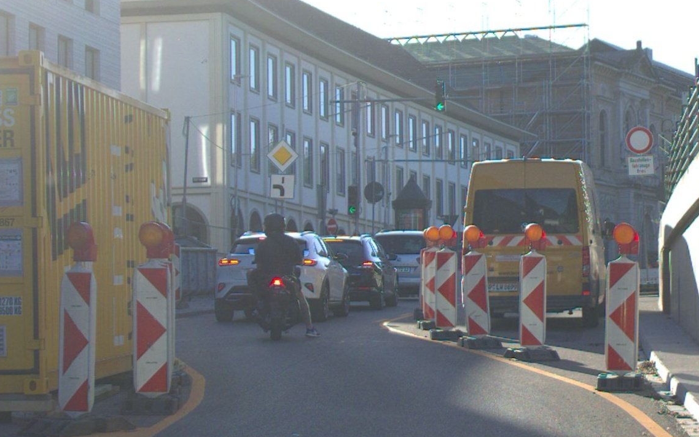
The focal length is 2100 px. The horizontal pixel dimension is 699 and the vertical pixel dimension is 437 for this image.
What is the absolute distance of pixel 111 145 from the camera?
59.4 ft

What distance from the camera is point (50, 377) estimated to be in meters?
15.9

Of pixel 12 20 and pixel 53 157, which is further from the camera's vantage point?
pixel 12 20

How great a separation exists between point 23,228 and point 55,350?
95 centimetres

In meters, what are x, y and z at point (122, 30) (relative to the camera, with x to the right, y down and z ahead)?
(-7.24, -5.96, 67.71)

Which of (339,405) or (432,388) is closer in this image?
(339,405)

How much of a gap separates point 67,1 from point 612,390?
4555cm

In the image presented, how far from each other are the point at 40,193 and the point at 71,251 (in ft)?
2.32

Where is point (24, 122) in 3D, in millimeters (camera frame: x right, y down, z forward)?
(-2475, -728, 16197)

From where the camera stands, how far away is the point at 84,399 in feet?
50.7

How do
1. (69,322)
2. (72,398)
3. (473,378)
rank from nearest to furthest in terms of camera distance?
(72,398) → (69,322) → (473,378)

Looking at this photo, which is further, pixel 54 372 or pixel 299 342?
pixel 299 342

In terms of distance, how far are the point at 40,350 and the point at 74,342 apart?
2.67 feet

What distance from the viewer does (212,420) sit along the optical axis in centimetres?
1654

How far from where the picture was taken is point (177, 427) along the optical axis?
16.0 metres

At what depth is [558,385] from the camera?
20.2 meters

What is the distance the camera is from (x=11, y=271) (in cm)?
1618

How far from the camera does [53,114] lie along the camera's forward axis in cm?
1607

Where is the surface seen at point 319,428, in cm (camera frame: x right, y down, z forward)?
(-23, 159, 1609)

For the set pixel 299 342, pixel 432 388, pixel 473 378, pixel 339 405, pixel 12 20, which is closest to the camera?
pixel 339 405

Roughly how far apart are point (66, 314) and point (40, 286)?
34 centimetres

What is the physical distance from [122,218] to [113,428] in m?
3.54

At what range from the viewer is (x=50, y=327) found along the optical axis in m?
15.7
